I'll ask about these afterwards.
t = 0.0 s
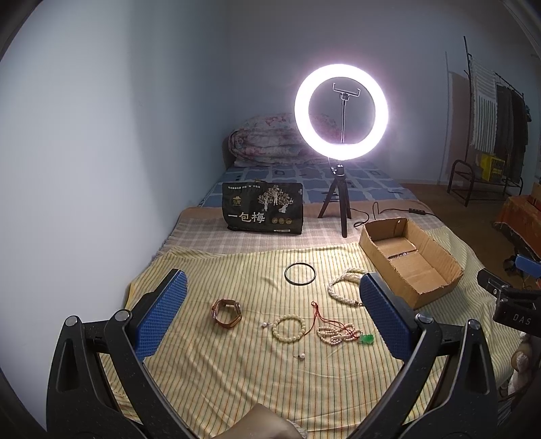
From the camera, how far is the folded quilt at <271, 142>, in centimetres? 125.0 centimeters
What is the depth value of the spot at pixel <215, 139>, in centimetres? 110.0 centimeters
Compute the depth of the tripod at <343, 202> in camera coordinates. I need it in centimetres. 57.7 centimeters
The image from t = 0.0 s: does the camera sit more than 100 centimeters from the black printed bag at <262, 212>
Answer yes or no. no
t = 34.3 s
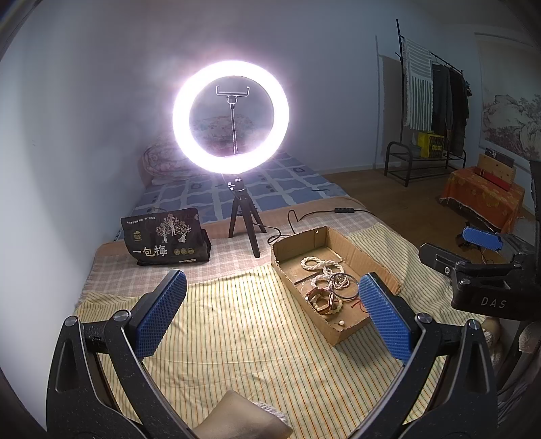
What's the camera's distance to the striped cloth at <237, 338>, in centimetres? 32.9 centimeters
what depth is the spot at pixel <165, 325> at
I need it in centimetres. 7.8 centimeters
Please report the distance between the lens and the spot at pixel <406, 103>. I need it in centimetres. 144.7 centimeters
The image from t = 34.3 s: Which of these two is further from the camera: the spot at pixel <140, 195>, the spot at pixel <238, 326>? the spot at pixel <140, 195>
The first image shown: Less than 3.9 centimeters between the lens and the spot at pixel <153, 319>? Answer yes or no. no
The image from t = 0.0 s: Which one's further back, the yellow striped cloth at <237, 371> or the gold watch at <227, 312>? the gold watch
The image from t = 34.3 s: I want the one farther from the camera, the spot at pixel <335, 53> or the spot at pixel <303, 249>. the spot at pixel <335, 53>
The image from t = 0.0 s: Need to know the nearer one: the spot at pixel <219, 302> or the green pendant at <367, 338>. the green pendant at <367, 338>
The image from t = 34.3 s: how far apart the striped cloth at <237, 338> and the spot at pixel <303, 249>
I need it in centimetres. 27.5 centimeters
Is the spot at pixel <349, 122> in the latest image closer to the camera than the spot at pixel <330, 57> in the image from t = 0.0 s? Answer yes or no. no
